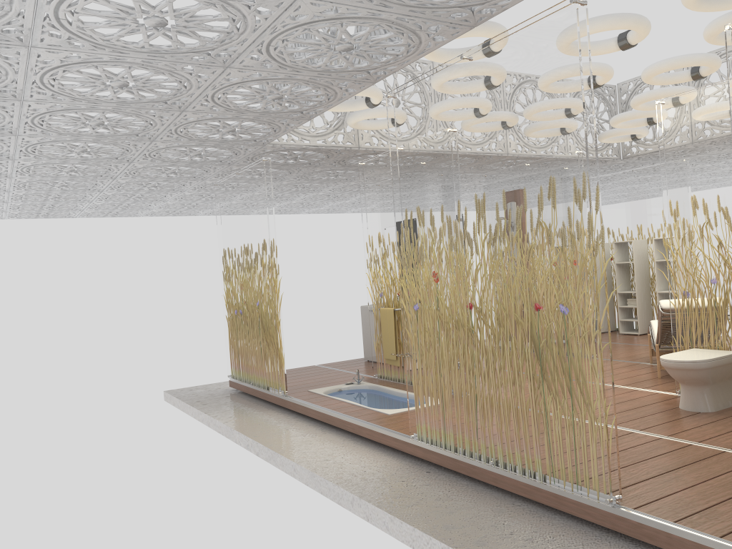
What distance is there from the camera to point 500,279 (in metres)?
3.81

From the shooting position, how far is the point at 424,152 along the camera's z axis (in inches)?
172

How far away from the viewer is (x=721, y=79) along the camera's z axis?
886 centimetres

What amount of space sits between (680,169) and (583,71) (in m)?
2.67

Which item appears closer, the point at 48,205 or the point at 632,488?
the point at 632,488

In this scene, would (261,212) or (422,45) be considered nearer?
(422,45)

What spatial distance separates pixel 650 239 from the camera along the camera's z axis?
9893mm

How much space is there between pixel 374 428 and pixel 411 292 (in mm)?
1330

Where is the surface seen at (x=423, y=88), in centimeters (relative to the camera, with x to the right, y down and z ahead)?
(39, -128, 434)

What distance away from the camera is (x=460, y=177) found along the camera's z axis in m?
4.07

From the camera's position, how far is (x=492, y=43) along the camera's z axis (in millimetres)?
3734

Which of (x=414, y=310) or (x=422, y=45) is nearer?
(x=422, y=45)

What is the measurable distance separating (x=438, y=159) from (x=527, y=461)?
1993 mm

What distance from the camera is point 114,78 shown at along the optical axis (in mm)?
4543

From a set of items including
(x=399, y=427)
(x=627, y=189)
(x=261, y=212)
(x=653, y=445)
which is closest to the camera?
(x=653, y=445)

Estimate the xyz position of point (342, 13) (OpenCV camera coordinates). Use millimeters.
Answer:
(-139, -1516, 3688)

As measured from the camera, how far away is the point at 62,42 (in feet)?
12.5

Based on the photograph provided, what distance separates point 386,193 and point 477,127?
3263mm

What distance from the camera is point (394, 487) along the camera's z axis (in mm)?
4228

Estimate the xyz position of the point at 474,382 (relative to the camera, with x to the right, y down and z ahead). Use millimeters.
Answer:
(697, 697, 4078)

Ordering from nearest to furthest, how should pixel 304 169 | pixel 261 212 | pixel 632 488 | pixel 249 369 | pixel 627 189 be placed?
pixel 632 488 < pixel 261 212 < pixel 249 369 < pixel 304 169 < pixel 627 189

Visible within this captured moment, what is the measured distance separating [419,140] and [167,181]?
5.74m

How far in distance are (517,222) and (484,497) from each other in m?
1.71
